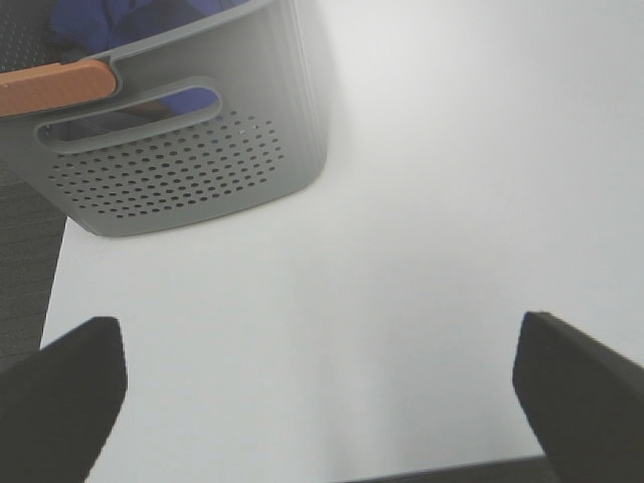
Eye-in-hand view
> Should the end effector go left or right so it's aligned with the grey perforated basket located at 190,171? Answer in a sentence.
I'd say left.
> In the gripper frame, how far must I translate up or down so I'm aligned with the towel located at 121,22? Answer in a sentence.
The towel located at 121,22 is 0.078 m up.
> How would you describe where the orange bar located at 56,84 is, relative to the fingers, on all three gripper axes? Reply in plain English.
Roughly 0.146 m to the left, 0.043 m up and 0.190 m forward.
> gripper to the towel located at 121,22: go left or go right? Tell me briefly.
Left, that's it.
